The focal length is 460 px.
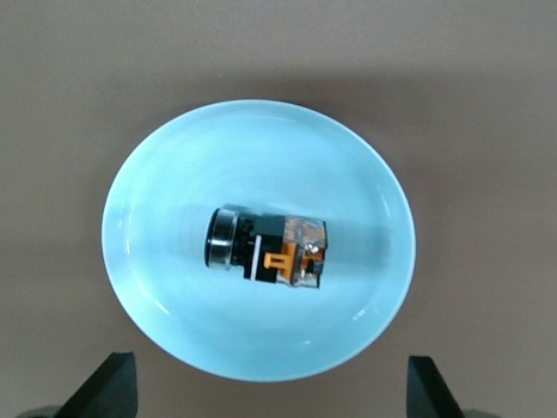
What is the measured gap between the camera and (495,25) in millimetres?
240

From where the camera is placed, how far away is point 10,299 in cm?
32.0

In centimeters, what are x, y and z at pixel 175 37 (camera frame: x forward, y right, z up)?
(25.3, -5.6, 9.3)

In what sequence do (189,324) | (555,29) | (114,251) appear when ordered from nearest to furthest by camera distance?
(555,29) < (114,251) < (189,324)

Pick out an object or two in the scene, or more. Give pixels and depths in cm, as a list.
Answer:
- pale blue plate [173, 210]: 28.6 cm
- orange switch [269, 249]: 25.5 cm

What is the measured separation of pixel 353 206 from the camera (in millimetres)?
278

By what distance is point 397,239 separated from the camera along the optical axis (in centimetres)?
27.5

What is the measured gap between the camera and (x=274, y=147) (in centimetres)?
26.8

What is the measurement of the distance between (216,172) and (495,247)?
0.593 ft

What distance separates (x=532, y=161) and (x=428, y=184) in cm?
6.3

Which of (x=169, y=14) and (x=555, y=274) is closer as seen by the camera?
(x=169, y=14)

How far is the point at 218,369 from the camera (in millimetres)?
310

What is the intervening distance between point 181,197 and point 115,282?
0.216 ft

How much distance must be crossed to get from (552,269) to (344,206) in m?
0.145

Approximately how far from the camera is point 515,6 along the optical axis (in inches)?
9.28

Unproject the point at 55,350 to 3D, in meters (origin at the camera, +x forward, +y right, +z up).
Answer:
(0.334, -0.156, -0.099)

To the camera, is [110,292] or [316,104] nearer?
[316,104]

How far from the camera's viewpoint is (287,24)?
0.246 meters
